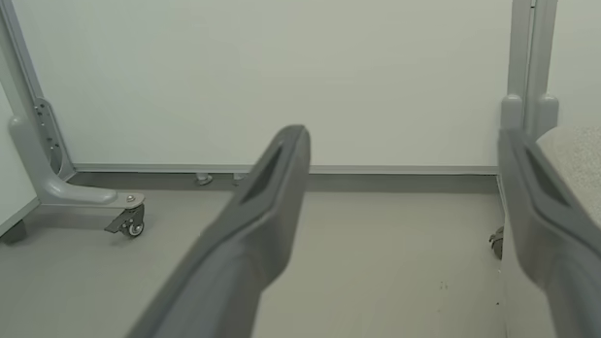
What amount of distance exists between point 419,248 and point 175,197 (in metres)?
0.562

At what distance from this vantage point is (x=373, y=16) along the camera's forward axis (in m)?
0.821

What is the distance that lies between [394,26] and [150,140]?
57.4 centimetres

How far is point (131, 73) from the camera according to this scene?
999 millimetres

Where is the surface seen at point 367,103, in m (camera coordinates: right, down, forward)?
(0.129, -0.125, 0.911)

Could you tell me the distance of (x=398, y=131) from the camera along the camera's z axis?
3.036 feet

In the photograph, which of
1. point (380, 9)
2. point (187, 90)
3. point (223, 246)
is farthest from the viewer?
point (187, 90)

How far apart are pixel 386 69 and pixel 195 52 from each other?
372 mm

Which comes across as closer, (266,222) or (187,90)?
(266,222)

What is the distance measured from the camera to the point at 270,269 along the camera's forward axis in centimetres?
9.2

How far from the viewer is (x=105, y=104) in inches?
41.37

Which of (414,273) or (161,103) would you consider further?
(161,103)

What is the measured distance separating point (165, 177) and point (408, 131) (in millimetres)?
577

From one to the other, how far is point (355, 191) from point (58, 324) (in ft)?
1.843

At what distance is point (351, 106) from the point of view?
92.1 centimetres

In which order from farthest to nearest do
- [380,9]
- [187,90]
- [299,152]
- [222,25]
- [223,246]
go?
[187,90] → [222,25] → [380,9] → [299,152] → [223,246]

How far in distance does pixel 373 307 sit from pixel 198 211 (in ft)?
1.516

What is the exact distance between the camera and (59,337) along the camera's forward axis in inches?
33.06

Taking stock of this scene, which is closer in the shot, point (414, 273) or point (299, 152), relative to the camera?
point (299, 152)

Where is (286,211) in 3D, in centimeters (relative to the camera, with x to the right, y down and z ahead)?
(-0.2, 0.8, 9.6)

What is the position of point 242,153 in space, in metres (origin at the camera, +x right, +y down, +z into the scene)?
(-0.119, -0.033, 1.037)

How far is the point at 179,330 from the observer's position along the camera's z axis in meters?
0.070

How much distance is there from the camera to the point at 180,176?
1159 millimetres
